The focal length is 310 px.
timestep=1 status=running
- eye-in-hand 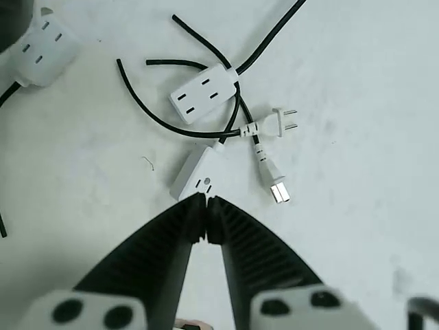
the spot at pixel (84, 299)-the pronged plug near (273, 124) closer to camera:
spot at pixel (84, 299)
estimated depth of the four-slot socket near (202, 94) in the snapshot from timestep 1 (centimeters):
23.6
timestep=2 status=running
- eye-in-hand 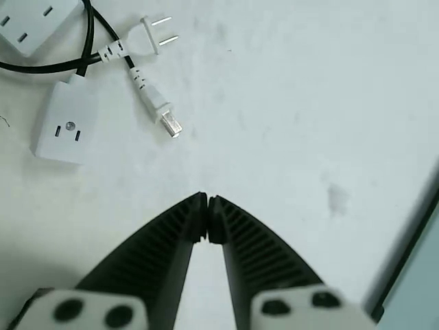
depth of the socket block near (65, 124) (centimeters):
18.8
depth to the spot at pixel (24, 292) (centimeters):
22.5
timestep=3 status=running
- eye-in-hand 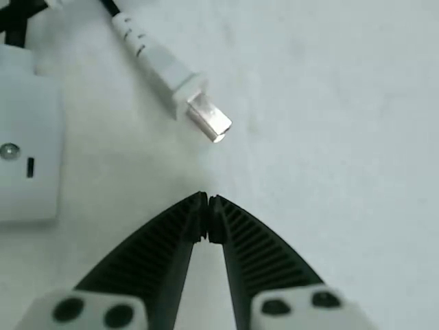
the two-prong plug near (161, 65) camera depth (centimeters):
9.6
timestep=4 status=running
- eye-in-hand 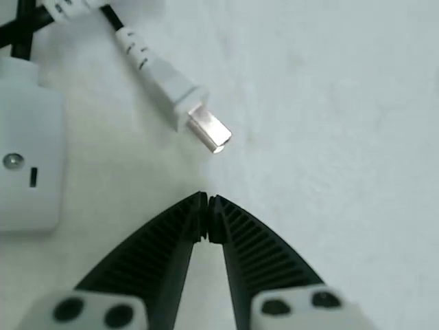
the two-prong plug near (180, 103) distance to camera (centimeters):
9.6
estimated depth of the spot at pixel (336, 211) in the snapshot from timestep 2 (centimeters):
25.8
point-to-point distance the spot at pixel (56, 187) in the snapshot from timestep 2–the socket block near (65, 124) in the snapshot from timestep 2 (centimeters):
5.4
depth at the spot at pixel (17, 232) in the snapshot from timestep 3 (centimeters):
12.2
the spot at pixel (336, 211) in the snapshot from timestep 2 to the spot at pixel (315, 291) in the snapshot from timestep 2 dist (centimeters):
19.2
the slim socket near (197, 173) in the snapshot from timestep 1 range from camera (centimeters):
23.4
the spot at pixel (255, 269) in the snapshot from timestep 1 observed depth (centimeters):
9.1
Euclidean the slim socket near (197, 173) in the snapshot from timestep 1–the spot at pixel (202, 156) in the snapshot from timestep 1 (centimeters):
1.3
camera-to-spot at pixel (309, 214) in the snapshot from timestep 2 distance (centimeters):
25.4
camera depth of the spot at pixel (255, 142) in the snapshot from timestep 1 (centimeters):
25.9
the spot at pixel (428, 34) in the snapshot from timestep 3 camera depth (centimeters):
11.6
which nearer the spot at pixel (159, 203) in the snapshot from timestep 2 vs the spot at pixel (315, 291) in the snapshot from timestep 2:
spot at pixel (315, 291) in the snapshot from timestep 2
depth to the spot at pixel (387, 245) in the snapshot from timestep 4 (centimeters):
13.7
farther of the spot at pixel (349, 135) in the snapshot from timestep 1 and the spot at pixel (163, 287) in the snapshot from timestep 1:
spot at pixel (349, 135) in the snapshot from timestep 1
